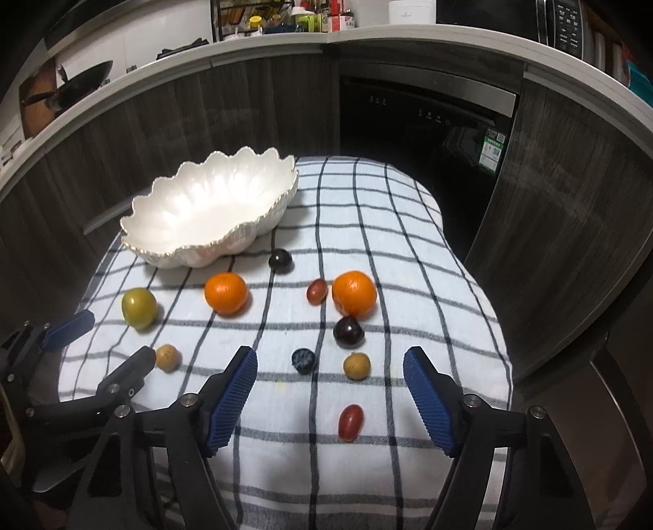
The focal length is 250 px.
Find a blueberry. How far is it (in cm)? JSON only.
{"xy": [303, 360], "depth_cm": 20.3}
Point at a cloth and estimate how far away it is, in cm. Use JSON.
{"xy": [408, 253], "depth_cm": 29.7}
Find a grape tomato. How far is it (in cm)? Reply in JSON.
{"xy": [350, 422], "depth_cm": 16.6}
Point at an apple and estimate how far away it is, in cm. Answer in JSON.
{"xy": [139, 307], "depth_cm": 21.6}
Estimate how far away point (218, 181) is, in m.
0.41
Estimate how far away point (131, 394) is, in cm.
9.9
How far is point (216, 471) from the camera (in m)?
0.14
